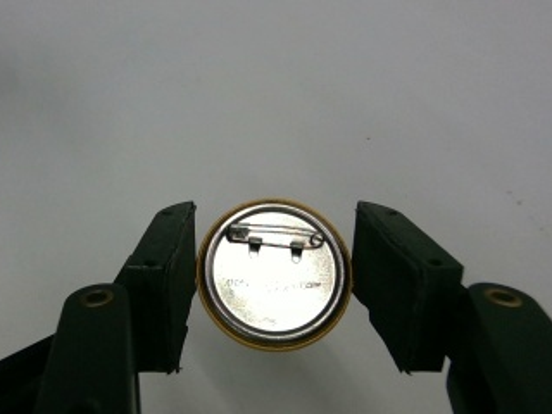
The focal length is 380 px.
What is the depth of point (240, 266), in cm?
9.0
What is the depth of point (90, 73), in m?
0.22
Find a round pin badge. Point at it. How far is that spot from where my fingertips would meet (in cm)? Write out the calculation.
Where the fingertips would meet: at (272, 228), depth ≈ 11.2 cm
Round pin badge: at (275, 273), depth ≈ 8.9 cm
Forward = object depth - fingertip depth = 8.9 - 11.2 = -2.3 cm
Right of the fingertips ≈ -0.1 cm
Down from the fingertips ≈ 0.9 cm
Straight-line distance = √(forward² + right² + down²) = √((-2.3)² + (-0.1)² + 0.9²) = 2.5 cm
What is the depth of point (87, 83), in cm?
21.2
